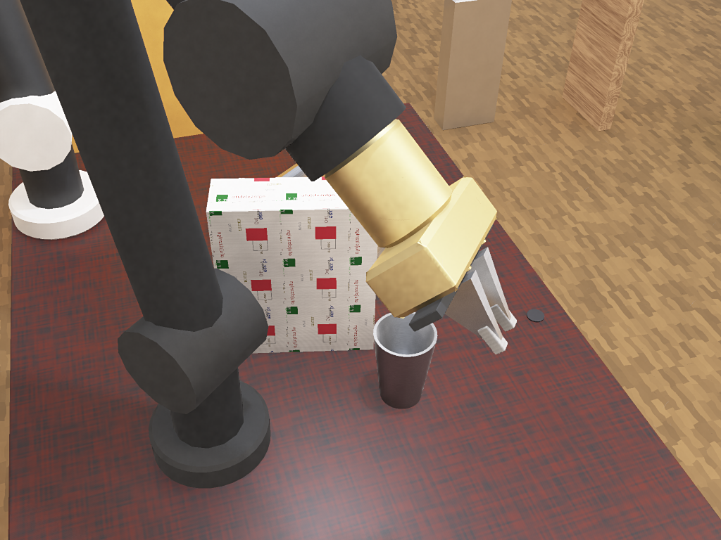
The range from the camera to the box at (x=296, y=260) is eight hundred nineteen millimetres.
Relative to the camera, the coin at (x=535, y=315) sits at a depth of nine hundred sixty-two millimetres.
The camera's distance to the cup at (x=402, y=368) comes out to seven hundred ninety-six millimetres.
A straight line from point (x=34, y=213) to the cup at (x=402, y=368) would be five hundred seventy millimetres long.
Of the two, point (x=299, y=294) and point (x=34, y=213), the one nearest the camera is point (x=299, y=294).
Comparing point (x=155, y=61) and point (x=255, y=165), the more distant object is point (x=155, y=61).
